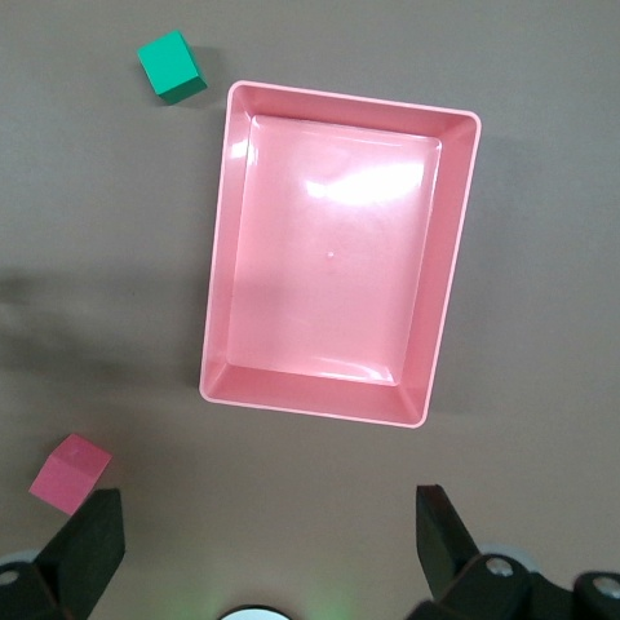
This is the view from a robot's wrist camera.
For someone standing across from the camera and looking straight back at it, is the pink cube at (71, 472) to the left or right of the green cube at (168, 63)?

right

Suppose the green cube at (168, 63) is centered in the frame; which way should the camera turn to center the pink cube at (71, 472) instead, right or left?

left

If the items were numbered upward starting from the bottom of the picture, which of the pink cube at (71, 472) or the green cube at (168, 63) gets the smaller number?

the pink cube

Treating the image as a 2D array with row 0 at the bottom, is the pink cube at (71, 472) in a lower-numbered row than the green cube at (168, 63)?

yes

